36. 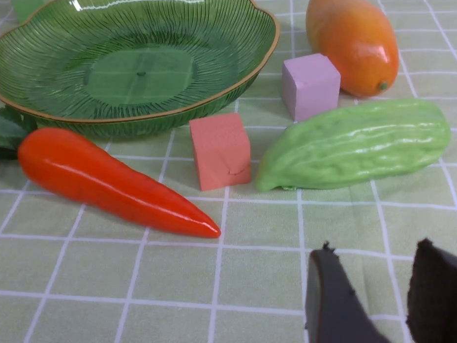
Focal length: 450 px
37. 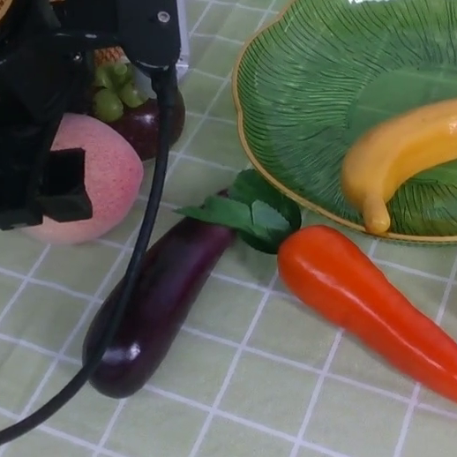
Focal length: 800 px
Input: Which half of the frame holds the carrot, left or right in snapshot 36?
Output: left
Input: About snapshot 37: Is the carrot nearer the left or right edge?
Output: right
